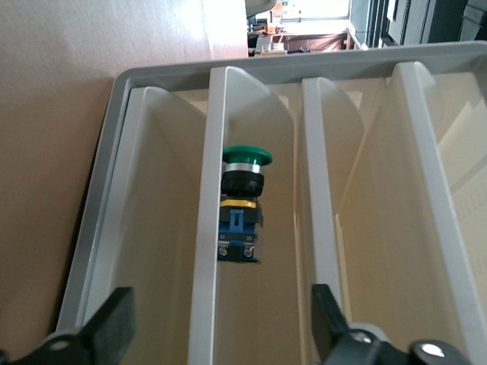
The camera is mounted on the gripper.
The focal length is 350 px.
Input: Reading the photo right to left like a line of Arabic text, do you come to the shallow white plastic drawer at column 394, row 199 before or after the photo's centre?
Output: before
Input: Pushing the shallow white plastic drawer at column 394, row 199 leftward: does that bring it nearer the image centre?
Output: yes
